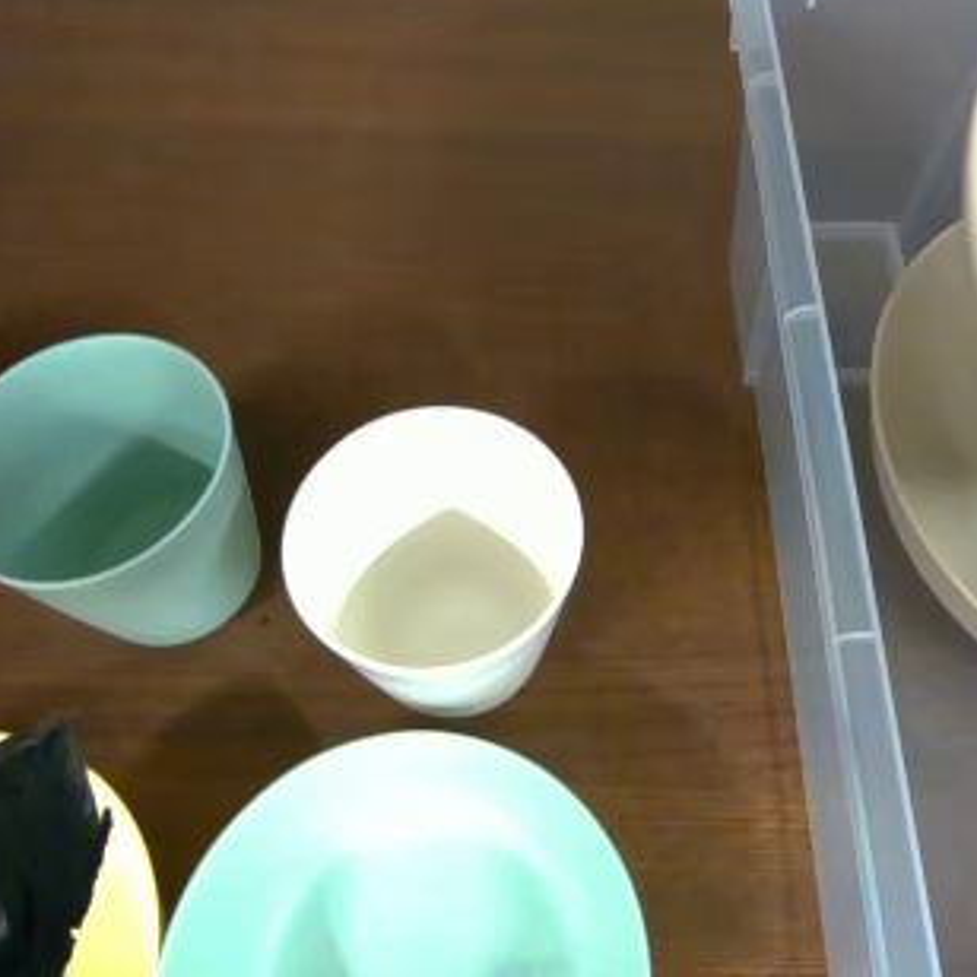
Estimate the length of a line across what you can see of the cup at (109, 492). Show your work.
Actual span: about 7.8 cm
Edges: (56, 606), (177, 351)
Span in the image = sqrt((177 - 56)^2 + (606 - 351)^2) = 282 px
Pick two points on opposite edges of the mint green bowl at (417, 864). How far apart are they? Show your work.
Actual span: about 10.4 cm
Edges: (207, 854), (616, 854)
Span in the image = 616 - 207 = 409 px
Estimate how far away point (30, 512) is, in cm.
31.0
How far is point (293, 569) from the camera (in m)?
0.265
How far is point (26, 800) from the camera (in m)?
0.084
